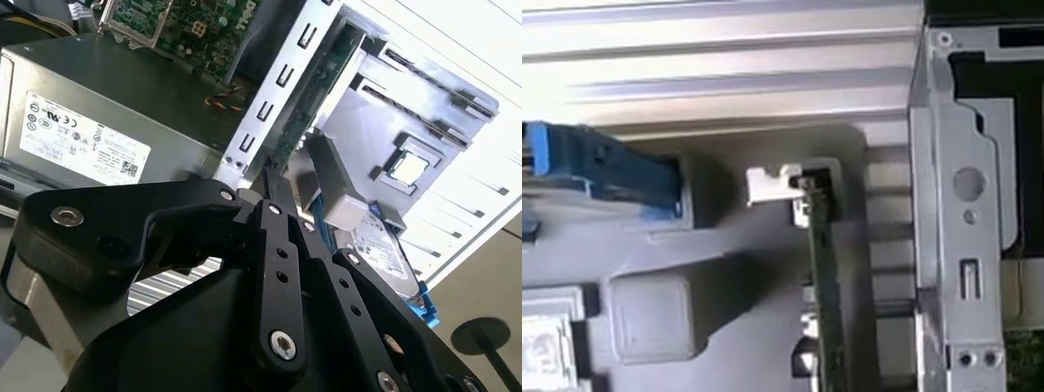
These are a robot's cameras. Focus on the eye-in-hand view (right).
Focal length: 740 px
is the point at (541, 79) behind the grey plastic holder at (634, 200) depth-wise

yes

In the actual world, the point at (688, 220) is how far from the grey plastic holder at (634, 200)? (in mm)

That's roughly 39mm.

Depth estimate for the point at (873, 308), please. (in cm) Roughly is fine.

Around 37cm.

